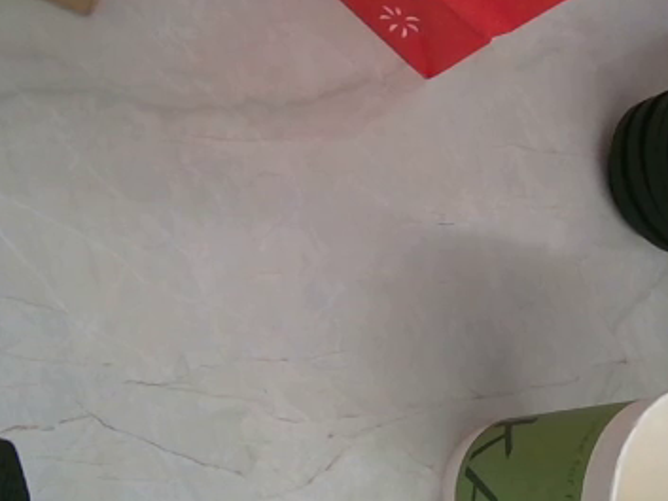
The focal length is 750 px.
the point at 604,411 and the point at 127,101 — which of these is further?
the point at 127,101

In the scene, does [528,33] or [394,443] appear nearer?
[394,443]

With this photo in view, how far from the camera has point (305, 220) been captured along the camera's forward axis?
1.031ft

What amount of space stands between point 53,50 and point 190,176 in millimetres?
69

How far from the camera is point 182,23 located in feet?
1.00

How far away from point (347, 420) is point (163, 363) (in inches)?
3.06

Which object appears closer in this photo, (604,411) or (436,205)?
(604,411)

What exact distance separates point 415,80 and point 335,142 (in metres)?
0.06

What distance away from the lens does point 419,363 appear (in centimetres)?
32.6

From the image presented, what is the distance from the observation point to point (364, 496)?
0.30 metres

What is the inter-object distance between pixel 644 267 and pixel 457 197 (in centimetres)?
12.7

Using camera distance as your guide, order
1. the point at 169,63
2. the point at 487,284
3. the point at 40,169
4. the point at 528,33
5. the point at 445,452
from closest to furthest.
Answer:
the point at 40,169 → the point at 169,63 → the point at 445,452 → the point at 487,284 → the point at 528,33

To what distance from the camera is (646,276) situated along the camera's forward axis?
0.40 metres

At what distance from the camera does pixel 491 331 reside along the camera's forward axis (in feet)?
1.14

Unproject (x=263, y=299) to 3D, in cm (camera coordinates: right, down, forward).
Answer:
(-2.7, 1.9, 30.0)

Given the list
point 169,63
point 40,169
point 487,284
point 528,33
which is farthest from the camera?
point 528,33

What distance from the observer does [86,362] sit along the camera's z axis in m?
0.27

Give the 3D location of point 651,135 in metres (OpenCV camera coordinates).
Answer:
(0.162, -0.059, 0.366)

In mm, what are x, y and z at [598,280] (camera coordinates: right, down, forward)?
(139, 16, 384)

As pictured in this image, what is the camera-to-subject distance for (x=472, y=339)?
34.1 cm

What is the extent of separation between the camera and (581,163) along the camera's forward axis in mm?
394

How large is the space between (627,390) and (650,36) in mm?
220

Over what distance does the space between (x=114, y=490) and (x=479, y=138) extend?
8.86 inches
